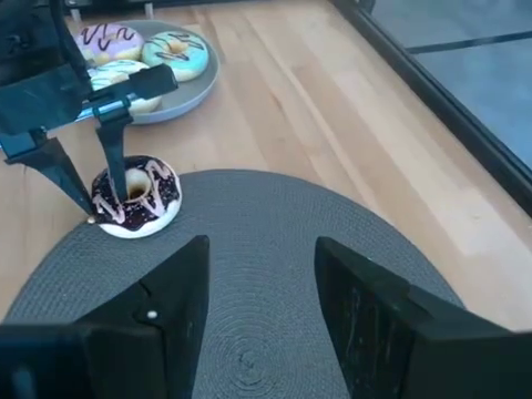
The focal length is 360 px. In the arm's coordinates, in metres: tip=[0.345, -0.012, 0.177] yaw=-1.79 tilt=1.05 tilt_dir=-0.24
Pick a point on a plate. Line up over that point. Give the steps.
Plate: at (194, 89)
Where the gripper would land: (236, 389)
Error right in the picture ≈ -0.050 m
Error up in the picture ≈ 0.316 m
Picture right, in the arm's axes = (cos(yaw), sin(yaw)) = (cos(-1.79), sin(-1.79)) = (-0.217, -0.976)
Picture up, in the arm's axes = (-sin(yaw), cos(yaw)) = (0.976, -0.217)
Move = error right × picture right + error up × picture up = -0.050 × (-0.217, -0.976) + 0.316 × (0.976, -0.217) = (0.319, -0.020) m
Goal = tip + move = (0.345, -0.012) + (0.319, -0.020) = (0.664, -0.032) m
Distance to move = √(0.319² + (-0.020)²) = 0.320 m
Lined up already (within 0.02 m)? 0.320 ≥ 0.02, so no
